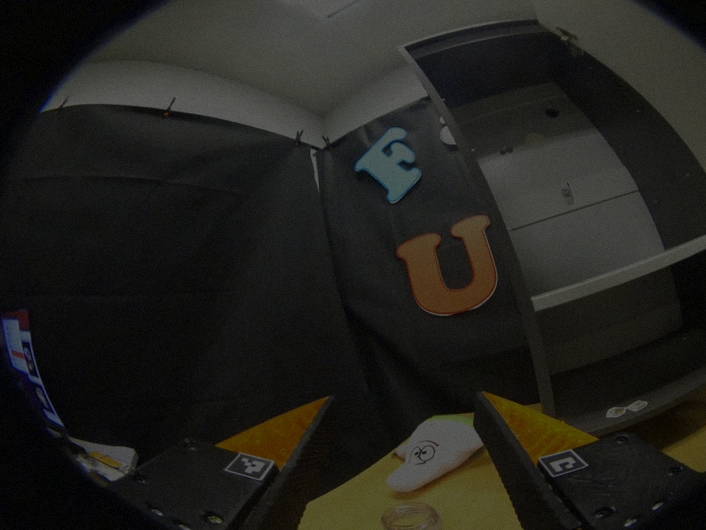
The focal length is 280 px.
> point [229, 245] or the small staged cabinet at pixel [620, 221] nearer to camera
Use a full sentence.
Comparing how far point [229, 245] and the small staged cabinet at pixel [620, 221] are from the camera, the nearer is the small staged cabinet at pixel [620, 221].
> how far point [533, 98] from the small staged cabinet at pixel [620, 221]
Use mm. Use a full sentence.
The vector from point [533, 98] to the small staged cabinet at pixel [620, 221] has a length of 446 millimeters.
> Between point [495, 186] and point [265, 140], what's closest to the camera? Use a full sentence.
Of point [495, 186] and point [265, 140], the one in front from the camera's view is point [495, 186].
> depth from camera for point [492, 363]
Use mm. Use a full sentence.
From the viewpoint of this photo, point [492, 363] is 646 millimeters away.
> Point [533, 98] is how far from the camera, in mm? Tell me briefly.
Point [533, 98] lies at roughly 494 millimeters from the camera.
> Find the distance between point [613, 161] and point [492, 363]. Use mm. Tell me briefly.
The estimated distance from point [492, 363] to point [613, 161] is 688 millimeters.
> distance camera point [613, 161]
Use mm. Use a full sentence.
Relative to the camera, point [613, 161] sits at a depth of 369 millimeters.
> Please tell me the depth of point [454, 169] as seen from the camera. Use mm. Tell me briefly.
The depth of point [454, 169] is 846 millimeters.
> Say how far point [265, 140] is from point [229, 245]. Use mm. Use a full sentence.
The vector from point [265, 140] to point [229, 245] has a length of 591 millimeters.
